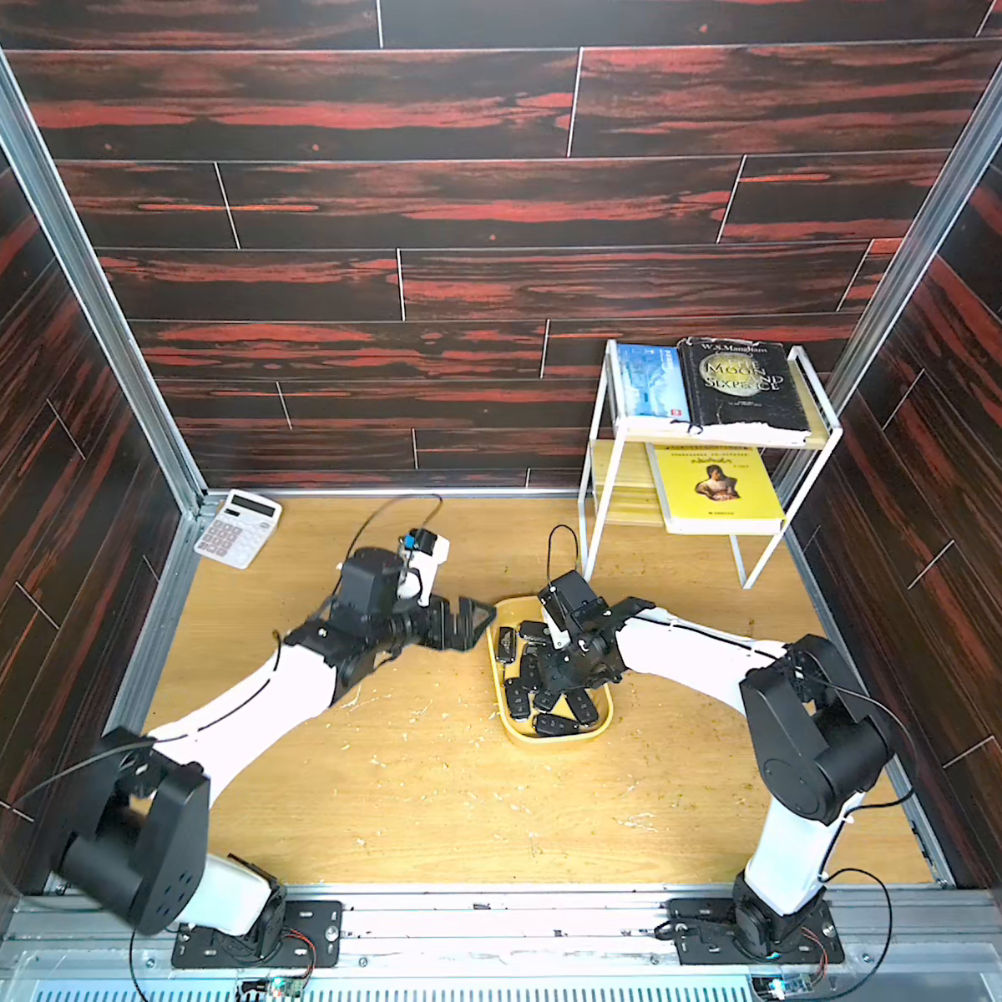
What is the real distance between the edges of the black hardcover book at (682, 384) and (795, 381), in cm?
16.0
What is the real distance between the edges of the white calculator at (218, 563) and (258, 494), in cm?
15.0
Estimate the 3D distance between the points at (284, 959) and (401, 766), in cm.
26.8
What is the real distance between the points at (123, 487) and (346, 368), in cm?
43.0
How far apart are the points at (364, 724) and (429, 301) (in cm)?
65.2
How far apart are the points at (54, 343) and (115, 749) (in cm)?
66.8
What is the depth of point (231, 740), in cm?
48.6
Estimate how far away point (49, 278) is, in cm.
84.5
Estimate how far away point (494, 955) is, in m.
0.740
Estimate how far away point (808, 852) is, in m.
0.560
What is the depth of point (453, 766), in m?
0.889
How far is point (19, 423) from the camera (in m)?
0.780
